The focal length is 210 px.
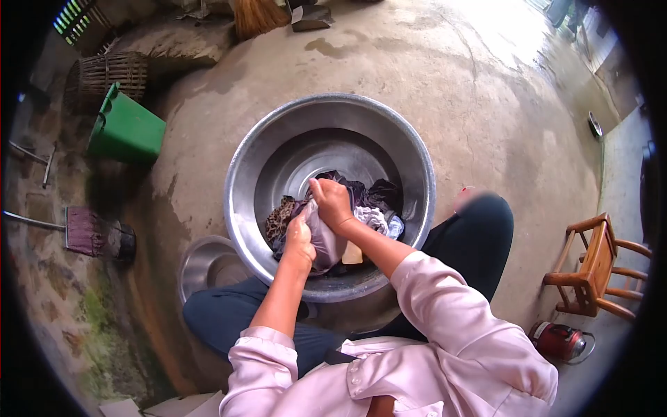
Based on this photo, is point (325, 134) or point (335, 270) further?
point (325, 134)

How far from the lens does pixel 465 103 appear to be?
31.69 inches

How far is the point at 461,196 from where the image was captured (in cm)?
67.1

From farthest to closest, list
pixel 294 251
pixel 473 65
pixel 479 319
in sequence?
1. pixel 473 65
2. pixel 294 251
3. pixel 479 319

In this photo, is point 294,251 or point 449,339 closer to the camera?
point 449,339

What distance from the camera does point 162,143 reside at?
1035mm

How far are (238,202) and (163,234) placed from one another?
0.60m

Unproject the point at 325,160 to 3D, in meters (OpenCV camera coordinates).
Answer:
(-0.025, -0.132, 0.799)

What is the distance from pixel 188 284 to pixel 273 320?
0.67 meters

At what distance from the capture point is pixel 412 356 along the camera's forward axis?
0.670ft

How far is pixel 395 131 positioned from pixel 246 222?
1.870 ft

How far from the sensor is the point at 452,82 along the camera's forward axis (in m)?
0.84

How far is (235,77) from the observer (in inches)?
41.43

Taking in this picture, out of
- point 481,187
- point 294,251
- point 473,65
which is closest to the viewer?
point 294,251

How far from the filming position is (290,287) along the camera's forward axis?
0.35 metres

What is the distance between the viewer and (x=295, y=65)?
98.6cm

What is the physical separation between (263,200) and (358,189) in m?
0.36

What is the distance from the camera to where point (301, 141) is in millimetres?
826

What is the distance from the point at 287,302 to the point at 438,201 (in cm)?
63.2

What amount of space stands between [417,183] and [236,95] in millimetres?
1033

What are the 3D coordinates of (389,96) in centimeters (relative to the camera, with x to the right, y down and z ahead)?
(25.9, -45.0, 86.6)

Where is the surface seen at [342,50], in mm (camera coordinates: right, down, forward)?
(58, -816, 996)

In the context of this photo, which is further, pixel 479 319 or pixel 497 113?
pixel 497 113
